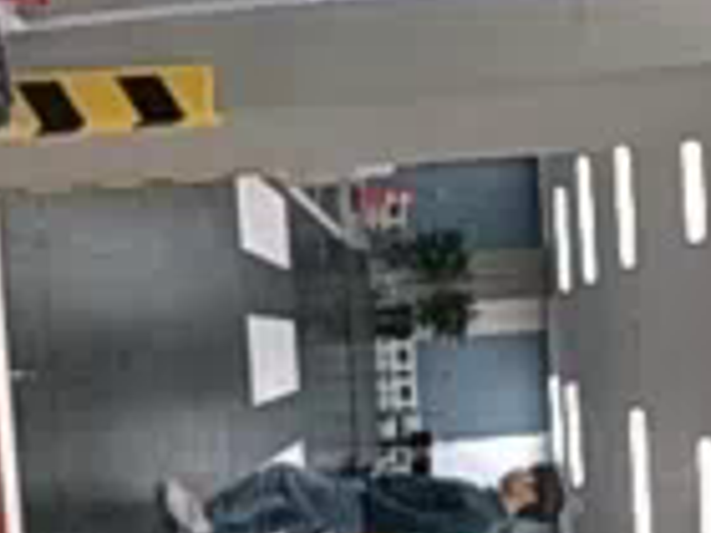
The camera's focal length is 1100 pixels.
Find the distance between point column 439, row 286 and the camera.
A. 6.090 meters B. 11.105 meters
B
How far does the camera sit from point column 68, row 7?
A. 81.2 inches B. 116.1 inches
A
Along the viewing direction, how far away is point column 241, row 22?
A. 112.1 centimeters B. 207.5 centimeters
B
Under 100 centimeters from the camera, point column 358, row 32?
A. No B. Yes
A
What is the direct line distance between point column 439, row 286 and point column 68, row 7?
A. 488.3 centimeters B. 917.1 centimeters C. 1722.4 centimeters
B
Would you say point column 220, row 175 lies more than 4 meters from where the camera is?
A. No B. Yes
A
